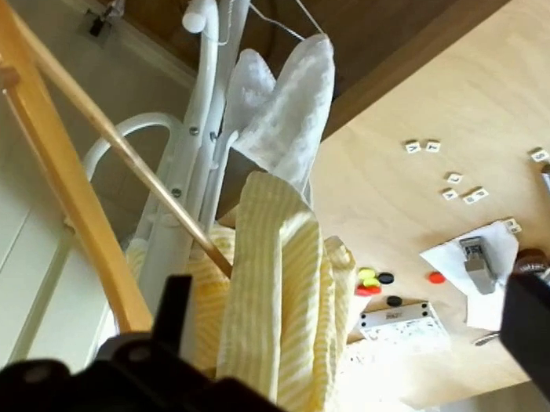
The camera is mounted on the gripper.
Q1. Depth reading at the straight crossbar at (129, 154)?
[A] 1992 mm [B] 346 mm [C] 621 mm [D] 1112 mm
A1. B

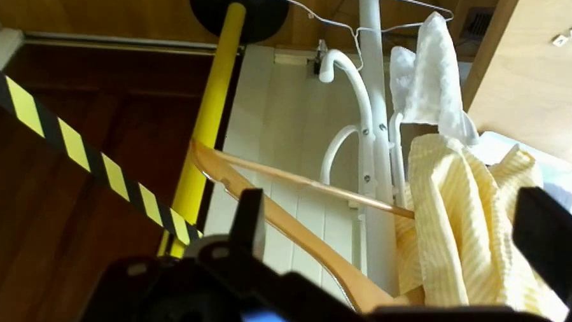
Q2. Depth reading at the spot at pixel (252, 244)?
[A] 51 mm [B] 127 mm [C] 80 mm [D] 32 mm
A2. B

